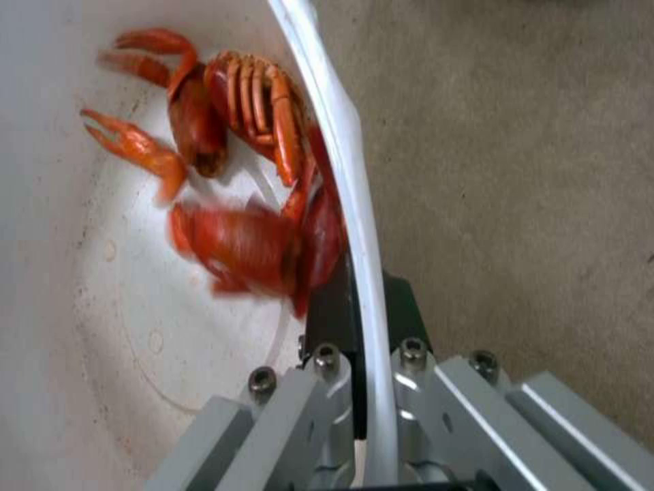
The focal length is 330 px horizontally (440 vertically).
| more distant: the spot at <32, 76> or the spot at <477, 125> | the spot at <477, 125> |
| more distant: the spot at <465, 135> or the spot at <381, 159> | the spot at <381, 159> |
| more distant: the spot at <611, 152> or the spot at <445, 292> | the spot at <445, 292> |
